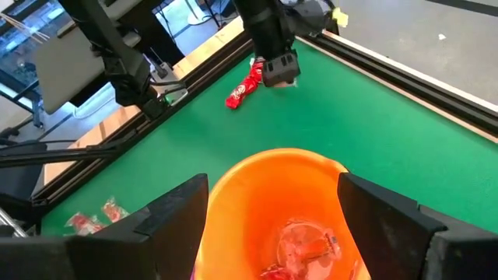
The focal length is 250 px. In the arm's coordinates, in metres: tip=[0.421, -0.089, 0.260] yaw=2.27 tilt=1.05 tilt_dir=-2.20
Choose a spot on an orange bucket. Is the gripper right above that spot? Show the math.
Orange bucket: at (272, 203)
Going straight down, the gripper lands at: (345, 276)
Offset right in the picture ≈ -0.065 m
Offset up in the picture ≈ 0.076 m
Picture right, in the arm's axes = (cos(yaw), sin(yaw)) = (cos(2.27), sin(2.27)) = (-0.644, 0.765)
Picture up, in the arm's axes = (-sin(yaw), cos(yaw)) = (-0.765, -0.644)
Move = offset right · picture right + offset up · picture up = -0.065 · (-0.644, 0.765) + 0.076 · (-0.765, -0.644) = (-0.016, -0.099) m
New position = tip + move = (0.421, -0.089) + (-0.016, -0.099) = (0.405, -0.188) m
Distance to move = √((-0.016)² + (-0.099)²) = 0.100 m
Lined up (within 0.02 m)? 0.100 ≥ 0.02, so no
